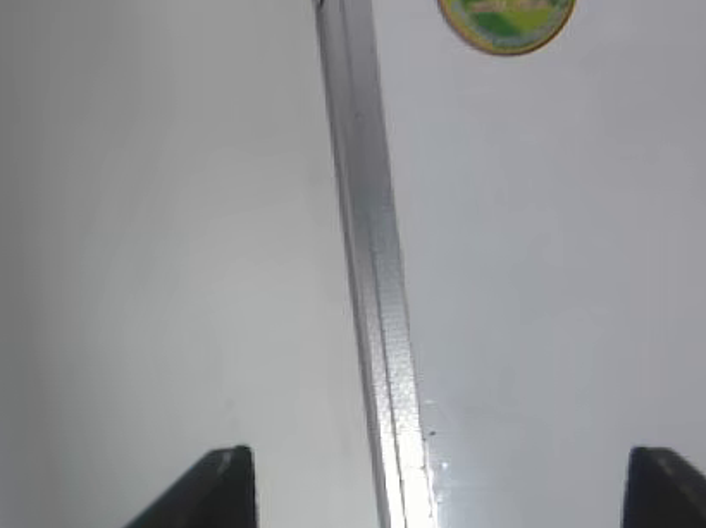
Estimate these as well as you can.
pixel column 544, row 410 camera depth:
0.319 meters
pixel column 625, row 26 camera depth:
0.320 meters
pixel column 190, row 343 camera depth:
0.308 meters
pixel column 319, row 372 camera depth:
0.314 meters
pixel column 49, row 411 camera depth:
0.303 meters
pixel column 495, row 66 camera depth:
0.314 meters
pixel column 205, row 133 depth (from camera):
0.308 meters
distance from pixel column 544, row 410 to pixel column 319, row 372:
0.087 meters
